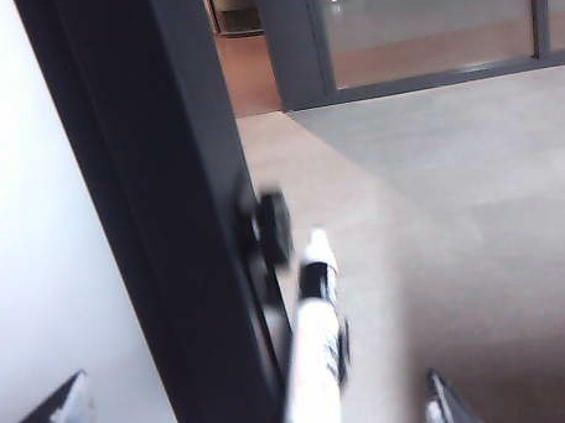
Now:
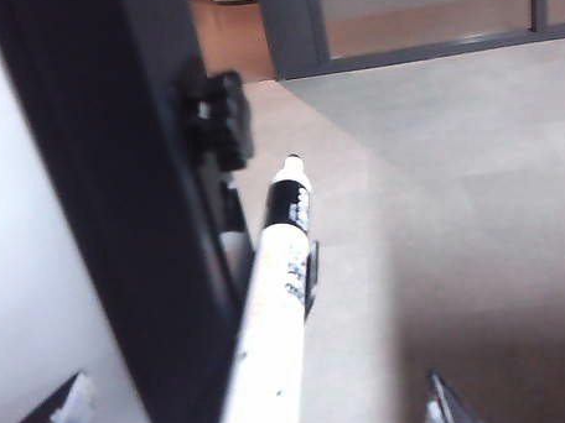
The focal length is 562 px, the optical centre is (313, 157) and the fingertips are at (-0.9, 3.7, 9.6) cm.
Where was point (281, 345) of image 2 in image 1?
[325, 422]
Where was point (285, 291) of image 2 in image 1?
[324, 371]
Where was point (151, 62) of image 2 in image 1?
[217, 191]
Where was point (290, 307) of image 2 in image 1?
[329, 387]
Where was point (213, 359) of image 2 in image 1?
out of view
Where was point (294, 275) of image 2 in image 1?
[329, 354]
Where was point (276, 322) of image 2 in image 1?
[319, 400]
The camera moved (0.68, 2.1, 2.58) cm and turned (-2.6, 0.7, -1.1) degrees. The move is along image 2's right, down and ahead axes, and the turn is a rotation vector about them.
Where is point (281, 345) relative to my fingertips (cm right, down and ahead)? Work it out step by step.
Same point in image 1: (325, 422)
Lens distortion: small
With the camera's turn undone = (325, 422) rotated by (2.6, -0.7, 1.1) degrees = (313, 392)
Shift in y = 392 - 345 = 47 px
Pixels from centre = 392 - 157 = 235 px
Depth = (focal length * move down - pixels from centre * move ahead) / shift = (562 * 2.1 - 235 * 2.58) / 47 = (1180.2 - 606.3) / 47 = 573.9 / 47 = 12.2 cm
Right of the camera = (x - centre x) * depth / focal length = (281 - 313) * 12.2 / 562 = -0.7 cm
Down from the camera = (y - centre y) * depth / focal length = (345 - 157) * 12.2 / 562 = 4.1 cm
Offset = (right, down, depth) - fingertips = (-0.7, 4.1, 12.2) - (-0.9, 3.7, 9.6) = (0.2, 0.4, 2.6) cm
Is that point where the fingertips would close? no
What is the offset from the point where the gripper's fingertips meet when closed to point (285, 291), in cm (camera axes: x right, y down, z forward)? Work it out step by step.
Same point in image 1: (324, 371)
Lens distortion: small
With the camera's turn undone = (324, 371) rotated by (2.6, -0.7, 1.1) degrees = (313, 342)
Shift in y = 342 - 291 = 51 px
Pixels from centre = 342 - 157 = 185 px
Depth = (focal length * move down - pixels from centre * move ahead) / shift = (562 * 2.1 - 185 * 2.58) / 51 = (1180.2 - 477.3) / 51 = 702.9 / 51 = 13.8 cm
Right of the camera = (x - centre x) * depth / focal length = (285 - 313) * 13.8 / 562 = -0.7 cm
Down from the camera = (y - centre y) * depth / focal length = (291 - 157) * 13.8 / 562 = 3.3 cm
Offset = (right, down, depth) - fingertips = (-0.7, 3.3, 13.8) - (-0.9, 3.7, 9.6) = (0.2, -0.4, 4.2) cm
Is that point where the fingertips would close? no
